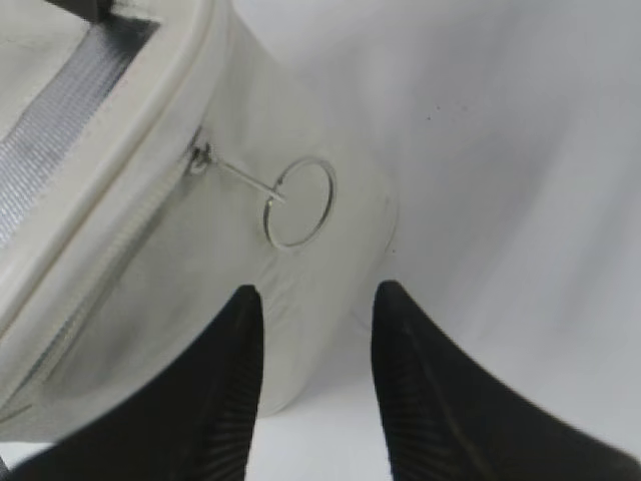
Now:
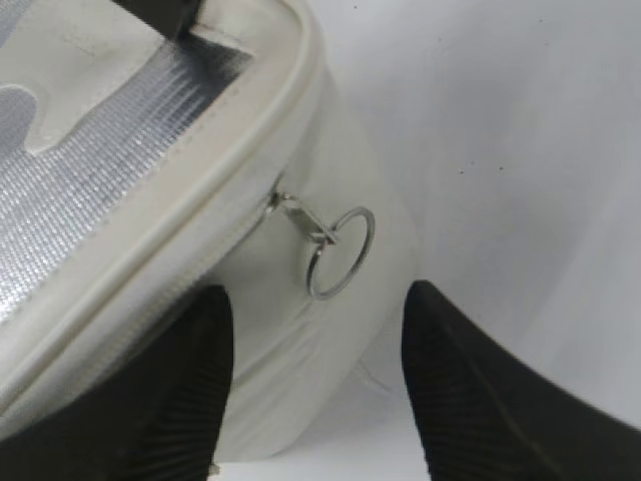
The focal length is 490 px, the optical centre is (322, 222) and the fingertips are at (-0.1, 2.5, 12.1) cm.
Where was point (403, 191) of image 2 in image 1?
[372, 144]
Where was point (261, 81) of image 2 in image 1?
[166, 43]
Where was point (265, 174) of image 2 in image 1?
[180, 130]
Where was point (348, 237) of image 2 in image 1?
[301, 188]
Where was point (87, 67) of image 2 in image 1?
[29, 62]
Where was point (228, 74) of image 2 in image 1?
[141, 44]
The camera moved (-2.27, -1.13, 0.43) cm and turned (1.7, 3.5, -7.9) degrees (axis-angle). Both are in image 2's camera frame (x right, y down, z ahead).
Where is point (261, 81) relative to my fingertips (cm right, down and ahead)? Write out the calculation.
Same point in image 1: (166, 43)
Lens distortion: small
Corrected for the turn = (166, 43) rotated by (-1.7, -3.5, 7.9) degrees = (160, 34)
Parallax in x = 160 − 261 = -101 px
Pixels from centre = 160 − 322 = -162 px
Depth = (focal length × move right − pixels from centre × move ahead) ÷ parallax = (490 × (-2.27) − (-162) × 0.43) ÷ (-101) = (-1112.3 − (-69.66)) ÷ (-101) = -1042.64 ÷ (-101) = 10.3 cm
Right of the camera = (x − centre x) × depth ÷ focal length = (261 − 322) × 10.3 ÷ 490 = -1.3 cm
Down from the camera = (y − centre y) × depth ÷ focal length = (81 − 222) × 10.3 ÷ 490 = -3.0 cm
From the fingertips = (right, down, depth) − fingertips = (-1.3, -3.0, 10.3) − (-0.1, 2.5, 12.1) = (-1.2, -5.5, -1.8) cm
If I closed now, would that point be between the fingertips? no
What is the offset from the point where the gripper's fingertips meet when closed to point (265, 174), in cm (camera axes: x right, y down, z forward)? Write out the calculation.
Same point in image 1: (180, 130)
Lens distortion: small
Corrected for the turn = (180, 130) rotated by (-1.7, -3.5, 7.9) degrees = (161, 122)
Parallax in x = 161 − 265 = -104 px
Pixels from centre = 161 − 322 = -161 px
Depth = (focal length × move right − pixels from centre × move ahead) ÷ parallax = (490 × (-2.27) − (-161) × 0.43) ÷ (-104) = (-1112.3 − (-69.23)) ÷ (-104) = -1043.07 ÷ (-104) = 10.0 cm
Right of the camera = (x − centre x) × depth ÷ focal length = (265 − 322) × 10.0 ÷ 490 = -1.2 cm
Down from the camera = (y − centre y) × depth ÷ focal length = (174 − 222) × 10.0 ÷ 490 = -1.0 cm
From the fingertips = (right, down, depth) − fingertips = (-1.2, -1.0, 10.0) − (-0.1, 2.5, 12.1) = (-1.1, -3.5, -2.1) cm
If I closed now, would that point be between the fingertips? no
